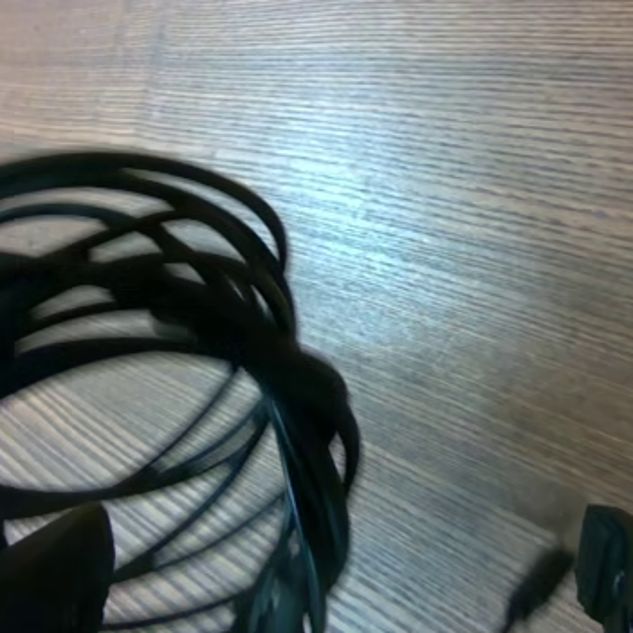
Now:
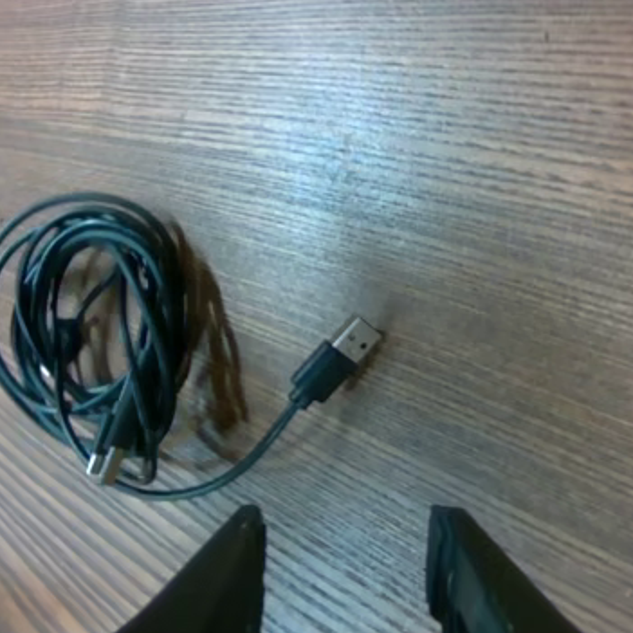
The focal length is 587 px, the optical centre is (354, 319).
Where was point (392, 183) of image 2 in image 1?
[408, 221]
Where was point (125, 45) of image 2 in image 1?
[159, 87]
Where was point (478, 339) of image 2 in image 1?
[486, 364]
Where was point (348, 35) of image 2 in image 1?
[371, 88]
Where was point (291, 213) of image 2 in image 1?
[313, 246]
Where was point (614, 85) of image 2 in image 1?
[608, 143]
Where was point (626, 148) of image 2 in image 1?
[619, 198]
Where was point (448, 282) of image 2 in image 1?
[458, 311]
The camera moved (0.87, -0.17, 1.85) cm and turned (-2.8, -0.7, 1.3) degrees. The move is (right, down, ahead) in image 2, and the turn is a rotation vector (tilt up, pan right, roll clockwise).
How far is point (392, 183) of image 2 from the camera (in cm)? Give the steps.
Same point in image 1: (408, 221)
Lens distortion: small
With the camera's turn undone = (408, 221) rotated by (2.8, 0.7, -1.3) degrees = (413, 190)
Parallax in x = 413 − 392 = 21 px
Pixels from centre = 413 − 354 = 59 px
Depth = (focal length × move right − pixels from centre × move ahead) ÷ parallax = (587 × 0.87 − 59 × 1.85) ÷ 21 = (510.69 − 109.15) ÷ 21 = 401.54 ÷ 21 = 19.1 cm
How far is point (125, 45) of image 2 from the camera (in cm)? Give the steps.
Same point in image 1: (159, 87)
Lens distortion: small
With the camera's turn undone = (159, 87) rotated by (2.8, 0.7, -1.3) degrees = (157, 59)
Parallax in x = 157 − 125 = 32 px
Pixels from centre = 157 − 354 = -197 px
Depth = (focal length × move right − pixels from centre × move ahead) ÷ parallax = (587 × 0.87 − (-197) × 1.85) ÷ 32 = (510.69 − (-364.45)) ÷ 32 = 875.14 ÷ 32 = 27.3 cm
